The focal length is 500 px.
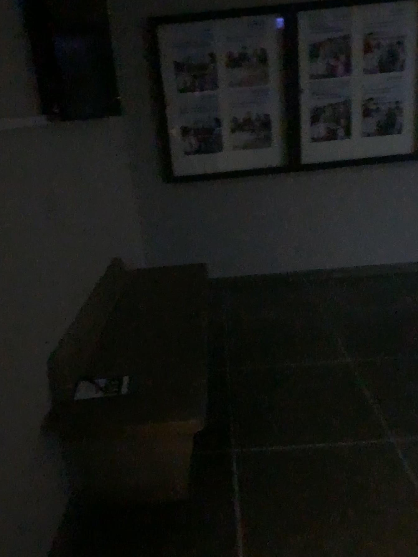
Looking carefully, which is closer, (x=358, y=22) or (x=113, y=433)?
(x=113, y=433)

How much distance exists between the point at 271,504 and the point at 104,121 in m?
2.44

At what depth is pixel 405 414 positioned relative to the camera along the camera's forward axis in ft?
7.42

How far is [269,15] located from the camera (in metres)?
3.43

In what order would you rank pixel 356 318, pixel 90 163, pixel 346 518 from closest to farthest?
pixel 346 518
pixel 90 163
pixel 356 318

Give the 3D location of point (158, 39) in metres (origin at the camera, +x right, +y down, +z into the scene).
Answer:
(-0.35, -1.67, 3.48)

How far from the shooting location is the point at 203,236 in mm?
3981

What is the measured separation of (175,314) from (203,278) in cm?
56

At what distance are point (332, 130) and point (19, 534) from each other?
3269 mm

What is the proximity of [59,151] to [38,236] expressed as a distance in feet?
1.77

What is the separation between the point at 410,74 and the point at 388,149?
53cm

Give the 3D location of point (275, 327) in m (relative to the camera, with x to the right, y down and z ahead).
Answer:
(0.44, 0.32, 3.24)

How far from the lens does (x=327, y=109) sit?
3665 mm

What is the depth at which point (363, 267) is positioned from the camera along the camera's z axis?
13.3ft

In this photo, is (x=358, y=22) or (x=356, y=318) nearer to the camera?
(x=356, y=318)

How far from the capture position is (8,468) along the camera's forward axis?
4.71ft

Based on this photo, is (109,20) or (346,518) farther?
(109,20)

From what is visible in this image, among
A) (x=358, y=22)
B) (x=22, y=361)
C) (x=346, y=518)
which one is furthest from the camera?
(x=358, y=22)

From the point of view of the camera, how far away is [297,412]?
2.36 m

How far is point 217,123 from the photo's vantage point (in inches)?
145

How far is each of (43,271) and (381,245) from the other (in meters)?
2.94

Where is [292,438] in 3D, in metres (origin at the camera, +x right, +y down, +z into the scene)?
(0.37, 0.70, 2.18)

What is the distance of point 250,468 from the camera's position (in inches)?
79.8
